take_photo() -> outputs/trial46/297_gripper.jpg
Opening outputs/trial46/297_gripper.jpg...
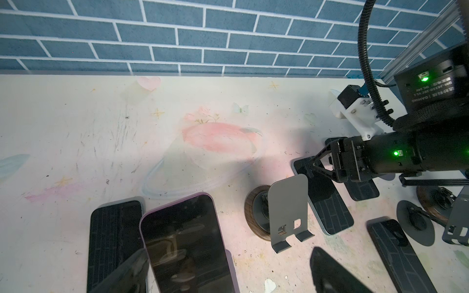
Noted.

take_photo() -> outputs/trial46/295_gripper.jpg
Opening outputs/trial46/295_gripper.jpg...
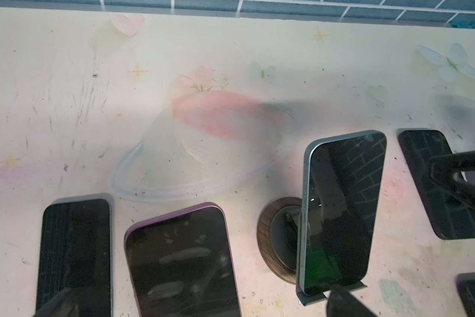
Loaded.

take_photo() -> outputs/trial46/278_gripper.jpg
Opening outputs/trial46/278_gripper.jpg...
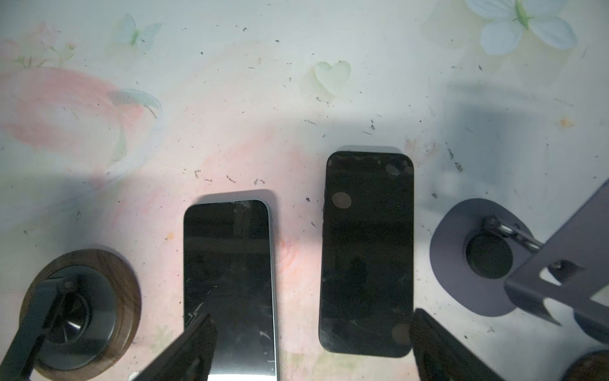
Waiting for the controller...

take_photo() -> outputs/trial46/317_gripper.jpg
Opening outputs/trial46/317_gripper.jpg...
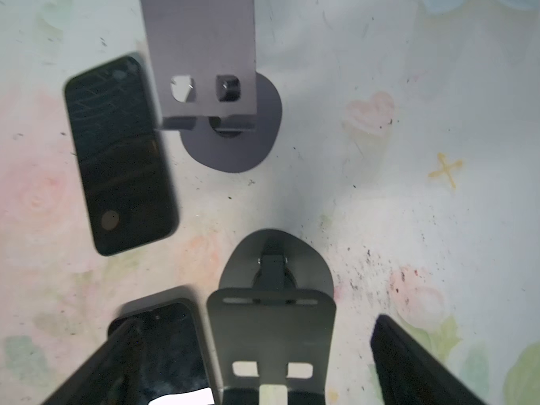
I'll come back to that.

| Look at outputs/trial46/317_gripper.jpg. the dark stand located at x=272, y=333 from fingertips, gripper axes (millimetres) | right 10, down 27, forward 18 |
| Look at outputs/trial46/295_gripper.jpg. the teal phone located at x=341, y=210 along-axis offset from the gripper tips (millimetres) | 114 |
